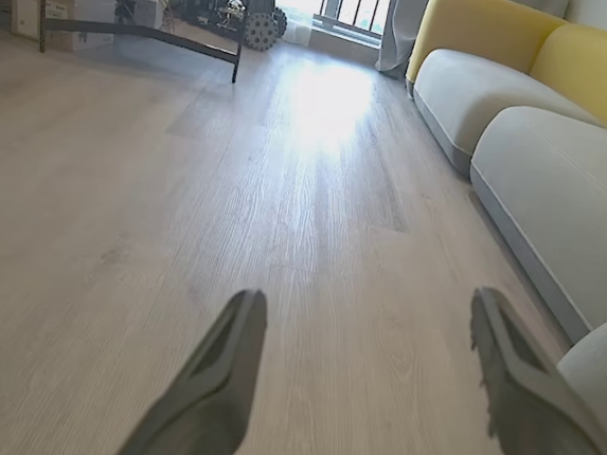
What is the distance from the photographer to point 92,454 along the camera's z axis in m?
0.639

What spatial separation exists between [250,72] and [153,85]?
0.668m

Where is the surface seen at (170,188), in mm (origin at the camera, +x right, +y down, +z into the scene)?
(-314, -91, 1298)

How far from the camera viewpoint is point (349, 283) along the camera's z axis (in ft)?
3.602

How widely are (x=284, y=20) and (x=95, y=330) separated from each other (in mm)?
2989

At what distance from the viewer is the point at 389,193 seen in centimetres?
160.6

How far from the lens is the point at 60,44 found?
2122mm

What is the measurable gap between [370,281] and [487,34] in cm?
215.8

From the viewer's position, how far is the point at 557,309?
1.078 metres

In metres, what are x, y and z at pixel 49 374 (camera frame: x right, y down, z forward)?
(-0.336, 0.196, 0.734)

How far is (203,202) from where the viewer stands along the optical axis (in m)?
1.276

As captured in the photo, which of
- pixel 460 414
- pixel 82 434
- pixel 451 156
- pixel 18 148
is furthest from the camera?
pixel 451 156

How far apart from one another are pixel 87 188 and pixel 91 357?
53.4cm

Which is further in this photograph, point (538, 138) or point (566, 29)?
point (566, 29)

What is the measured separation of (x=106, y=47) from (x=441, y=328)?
6.332 ft

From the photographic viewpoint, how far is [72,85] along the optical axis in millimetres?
1786

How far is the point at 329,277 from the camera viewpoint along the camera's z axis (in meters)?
1.104

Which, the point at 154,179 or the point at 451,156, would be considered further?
the point at 451,156

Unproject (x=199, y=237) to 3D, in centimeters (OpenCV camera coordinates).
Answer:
(-21.4, 2.2, 113.0)

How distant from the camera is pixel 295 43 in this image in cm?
358.4

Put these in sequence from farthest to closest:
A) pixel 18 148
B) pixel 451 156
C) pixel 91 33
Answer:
pixel 91 33 → pixel 451 156 → pixel 18 148

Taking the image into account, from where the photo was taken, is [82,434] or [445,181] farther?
[445,181]

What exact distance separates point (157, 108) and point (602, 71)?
5.746ft
